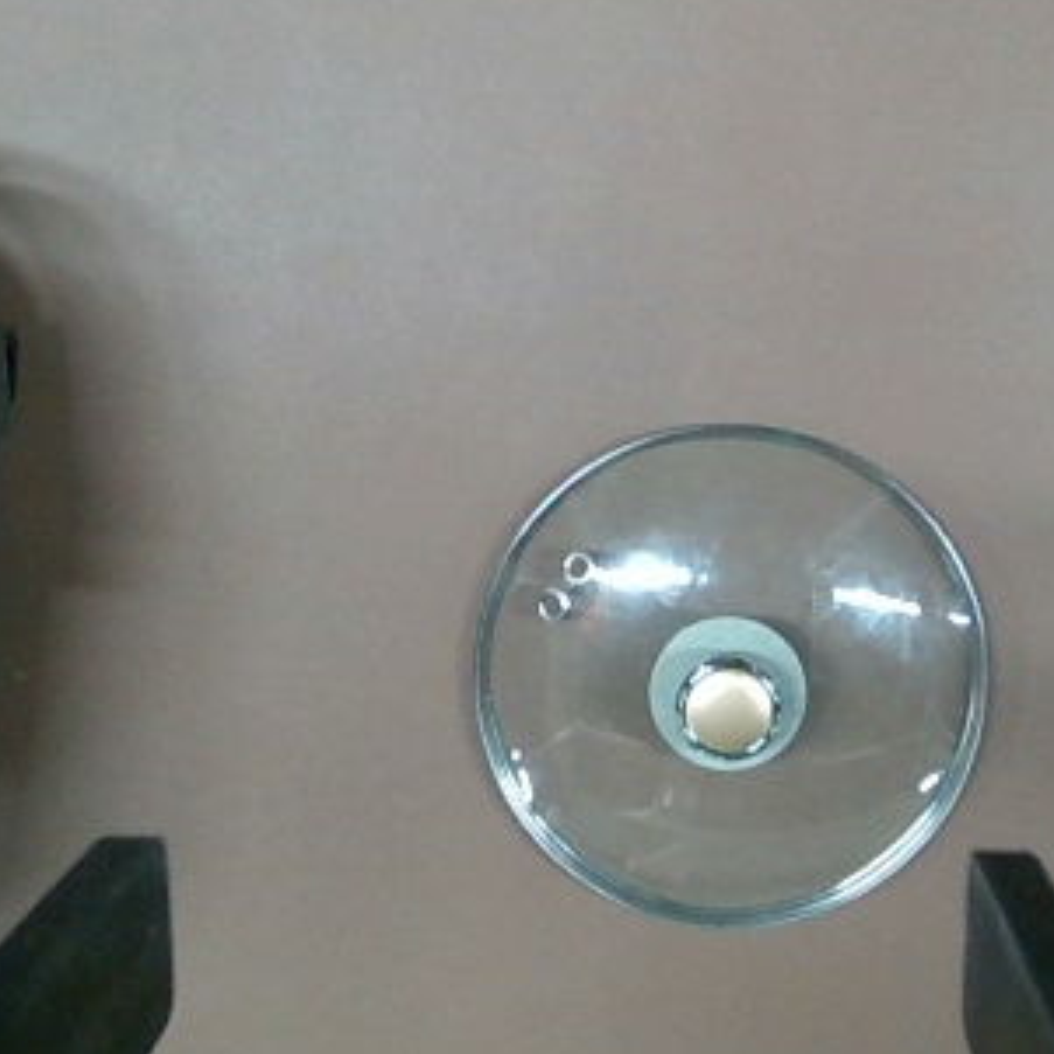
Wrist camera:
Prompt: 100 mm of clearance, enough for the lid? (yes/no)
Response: No.

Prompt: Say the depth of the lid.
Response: About 613 mm.

